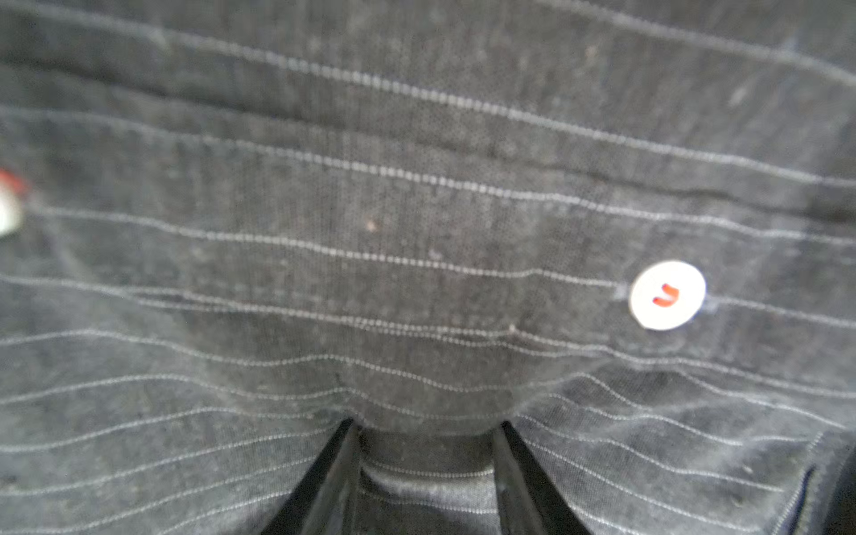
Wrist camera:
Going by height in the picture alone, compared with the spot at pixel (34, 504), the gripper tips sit higher.
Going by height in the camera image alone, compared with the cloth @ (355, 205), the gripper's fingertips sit lower.
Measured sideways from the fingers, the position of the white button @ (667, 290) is 6 centimeters right.
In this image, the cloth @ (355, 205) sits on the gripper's left.
